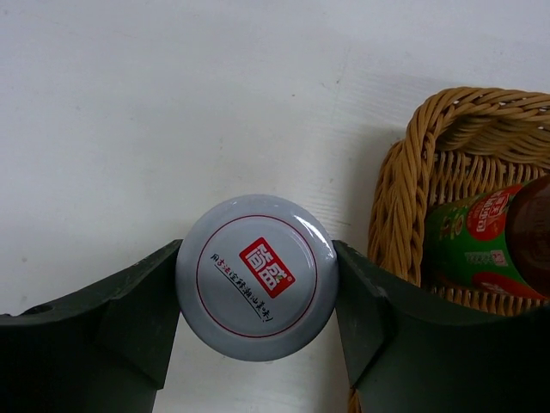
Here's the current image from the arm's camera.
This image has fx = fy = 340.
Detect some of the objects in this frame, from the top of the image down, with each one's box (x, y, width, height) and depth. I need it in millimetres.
brown wicker basket: [368, 87, 182, 229], 208 mm
green and red bottle: [423, 176, 127, 123], 138 mm

